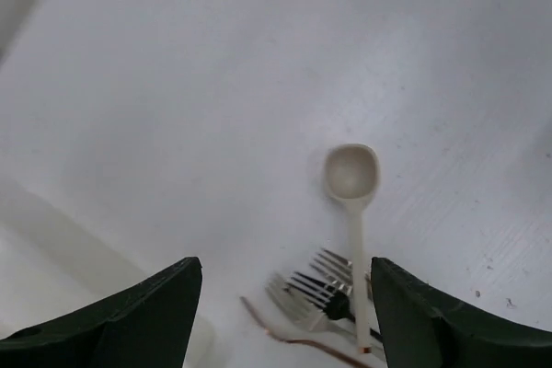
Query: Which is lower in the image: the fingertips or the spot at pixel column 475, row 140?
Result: the fingertips
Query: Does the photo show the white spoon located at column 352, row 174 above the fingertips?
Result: yes
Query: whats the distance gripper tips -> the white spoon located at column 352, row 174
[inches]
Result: 6.7
